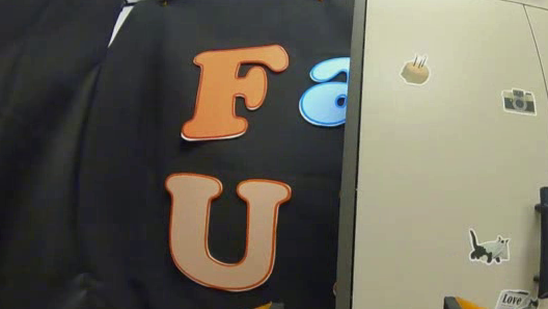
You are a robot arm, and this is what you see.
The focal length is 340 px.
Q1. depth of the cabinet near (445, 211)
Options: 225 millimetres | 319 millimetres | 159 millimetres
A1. 319 millimetres

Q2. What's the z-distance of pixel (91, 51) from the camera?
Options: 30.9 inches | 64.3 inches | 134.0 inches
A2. 30.9 inches

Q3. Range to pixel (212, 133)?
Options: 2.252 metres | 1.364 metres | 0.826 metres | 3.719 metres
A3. 0.826 metres

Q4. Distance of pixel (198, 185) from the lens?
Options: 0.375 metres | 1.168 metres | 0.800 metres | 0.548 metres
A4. 0.800 metres

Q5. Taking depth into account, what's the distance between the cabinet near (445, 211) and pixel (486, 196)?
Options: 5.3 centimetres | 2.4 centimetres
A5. 5.3 centimetres

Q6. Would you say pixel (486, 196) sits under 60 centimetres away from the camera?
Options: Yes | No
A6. Yes

